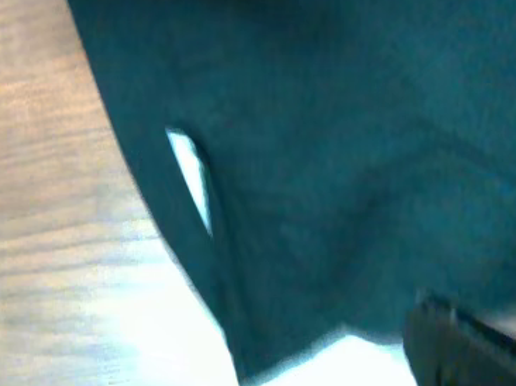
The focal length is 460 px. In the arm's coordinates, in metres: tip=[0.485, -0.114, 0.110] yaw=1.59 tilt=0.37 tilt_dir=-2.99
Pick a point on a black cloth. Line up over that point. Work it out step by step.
Black cloth: at (379, 45)
Going straight down, the gripper lands at: (202, 206)
Error right in the picture ≈ 0.078 m
Error up in the picture ≈ 0.075 m
Picture right, in the arm's axes = (cos(yaw), sin(yaw)) = (cos(1.59), sin(1.59)) = (-0.019, 1.000)
Picture up, in the arm's axes = (-sin(yaw), cos(yaw)) = (-1.000, -0.019)
Move = error right × picture right + error up × picture up = 0.078 × (-0.019, 1.000) + 0.075 × (-1.000, -0.019) = (-0.076, 0.077) m
Goal = tip + move = (0.485, -0.114) + (-0.076, 0.077) = (0.409, -0.037) m
Length of the move = √((-0.076)² + 0.077²) = 0.108 m
Lined up before the move (within 0.02 m)? 0.108 ≥ 0.02, so no
